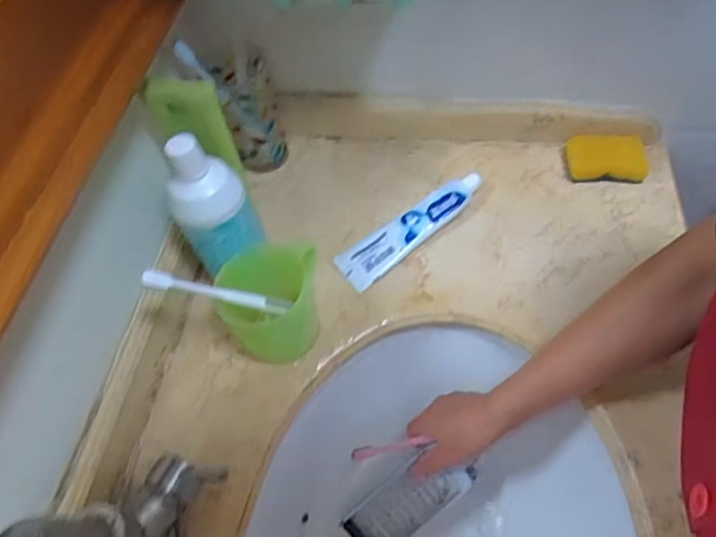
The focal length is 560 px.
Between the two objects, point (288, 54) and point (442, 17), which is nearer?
point (442, 17)

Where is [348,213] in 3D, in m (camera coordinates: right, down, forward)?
(-0.010, -0.067, 0.674)

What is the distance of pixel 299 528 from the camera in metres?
0.633

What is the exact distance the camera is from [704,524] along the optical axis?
0.298 m

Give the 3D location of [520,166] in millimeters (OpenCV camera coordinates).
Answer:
(210, -132, 701)

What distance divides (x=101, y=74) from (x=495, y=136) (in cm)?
45.8

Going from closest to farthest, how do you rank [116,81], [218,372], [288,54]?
[116,81] < [218,372] < [288,54]

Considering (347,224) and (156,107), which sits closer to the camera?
(156,107)

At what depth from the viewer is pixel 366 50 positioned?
61.4 centimetres

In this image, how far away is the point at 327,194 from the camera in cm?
68.8

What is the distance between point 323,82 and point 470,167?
214mm

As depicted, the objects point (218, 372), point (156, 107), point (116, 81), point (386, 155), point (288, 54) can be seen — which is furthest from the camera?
point (386, 155)

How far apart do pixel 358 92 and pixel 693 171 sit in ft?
1.499

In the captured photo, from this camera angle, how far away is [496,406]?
0.502 meters

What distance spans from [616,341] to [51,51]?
472 mm

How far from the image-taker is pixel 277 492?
2.100ft

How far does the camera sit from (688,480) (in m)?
0.324

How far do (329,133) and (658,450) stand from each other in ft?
1.728

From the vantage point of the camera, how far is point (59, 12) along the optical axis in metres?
0.412

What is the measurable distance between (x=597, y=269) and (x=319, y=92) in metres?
0.401

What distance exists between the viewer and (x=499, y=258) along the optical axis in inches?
24.57

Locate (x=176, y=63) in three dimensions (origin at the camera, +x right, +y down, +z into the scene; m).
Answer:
(-0.183, -0.210, 0.580)

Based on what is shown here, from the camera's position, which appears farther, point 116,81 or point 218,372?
point 218,372
